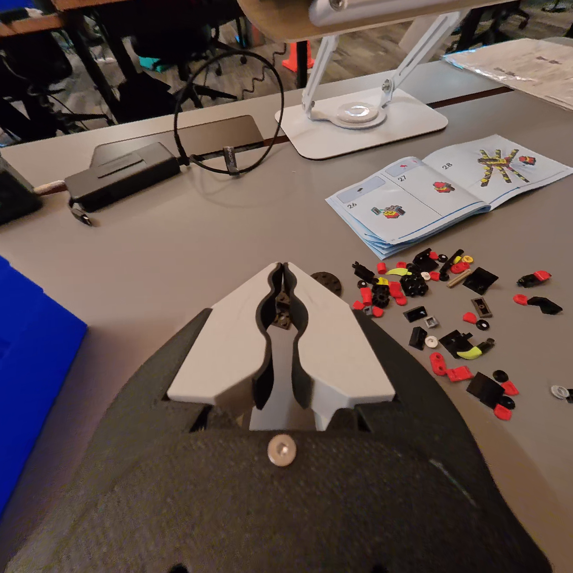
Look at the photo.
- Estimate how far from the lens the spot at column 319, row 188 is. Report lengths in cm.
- The depth is 28.9 centimetres.
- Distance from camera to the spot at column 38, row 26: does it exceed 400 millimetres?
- yes
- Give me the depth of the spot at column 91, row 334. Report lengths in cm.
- Its depth is about 20.1 centimetres.
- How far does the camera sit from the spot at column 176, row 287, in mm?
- Roughly 223 millimetres.
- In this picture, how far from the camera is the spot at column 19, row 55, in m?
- 1.051 metres from the camera.
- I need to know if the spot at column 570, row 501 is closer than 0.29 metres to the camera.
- yes
